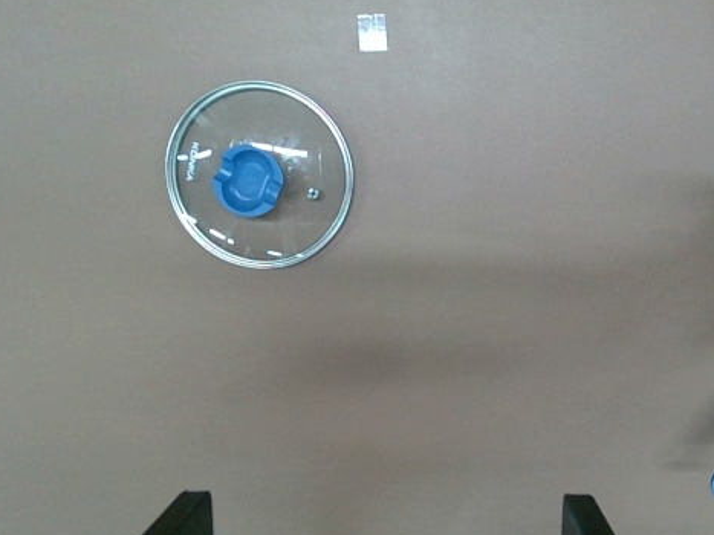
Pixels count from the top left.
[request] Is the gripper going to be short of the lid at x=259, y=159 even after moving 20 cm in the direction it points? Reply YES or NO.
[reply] YES
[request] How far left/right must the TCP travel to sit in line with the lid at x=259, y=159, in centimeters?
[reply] 13.5 to the left
